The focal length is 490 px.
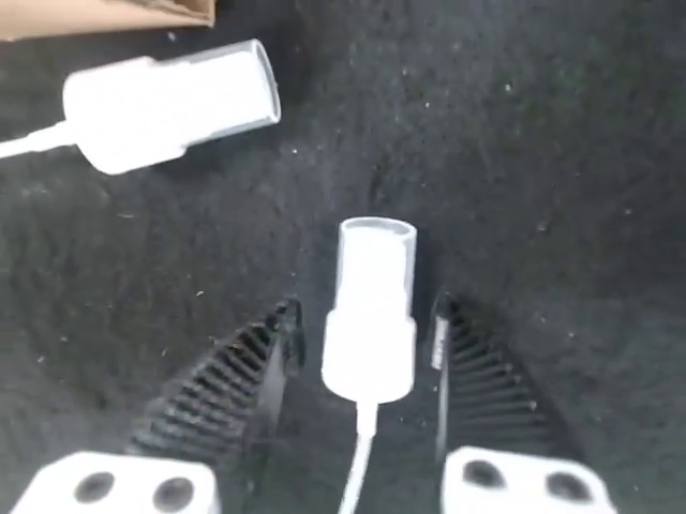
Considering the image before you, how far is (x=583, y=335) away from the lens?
12.9 centimetres

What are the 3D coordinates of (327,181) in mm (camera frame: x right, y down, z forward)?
(-2, -18, 123)

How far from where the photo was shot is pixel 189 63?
0.330 feet

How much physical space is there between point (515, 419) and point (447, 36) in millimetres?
81

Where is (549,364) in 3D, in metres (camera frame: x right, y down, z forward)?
(0.058, 0.031, 0.133)

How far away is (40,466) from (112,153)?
0.134 m

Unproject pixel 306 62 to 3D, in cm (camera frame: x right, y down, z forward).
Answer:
(-0.7, -4.4, 11.4)

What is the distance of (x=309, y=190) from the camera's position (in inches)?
4.90

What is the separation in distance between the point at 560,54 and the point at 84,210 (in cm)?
12.6

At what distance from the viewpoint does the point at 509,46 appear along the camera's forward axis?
0.107 m

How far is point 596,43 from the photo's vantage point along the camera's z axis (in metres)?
0.105

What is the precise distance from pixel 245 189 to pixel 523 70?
0.072 metres

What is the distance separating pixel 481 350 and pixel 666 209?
0.056 metres

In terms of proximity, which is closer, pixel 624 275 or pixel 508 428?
pixel 508 428

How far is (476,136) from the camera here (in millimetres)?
114

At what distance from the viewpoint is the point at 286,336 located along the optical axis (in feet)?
0.389

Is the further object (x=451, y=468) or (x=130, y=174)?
(x=130, y=174)

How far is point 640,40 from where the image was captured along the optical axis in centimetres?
10.3

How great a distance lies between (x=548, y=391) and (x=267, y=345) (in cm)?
8.1

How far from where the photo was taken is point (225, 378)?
0.101 meters

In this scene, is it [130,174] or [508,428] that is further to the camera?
[130,174]
